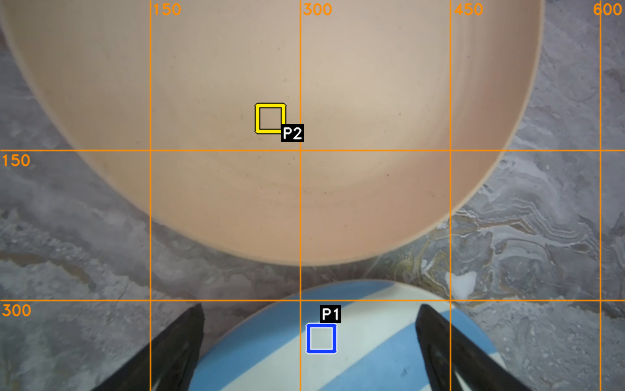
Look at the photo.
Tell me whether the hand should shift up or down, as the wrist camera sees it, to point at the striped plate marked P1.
down
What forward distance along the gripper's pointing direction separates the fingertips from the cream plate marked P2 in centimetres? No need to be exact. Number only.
4
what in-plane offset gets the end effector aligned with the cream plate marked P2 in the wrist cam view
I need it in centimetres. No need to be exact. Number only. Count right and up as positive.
(-2, 7)
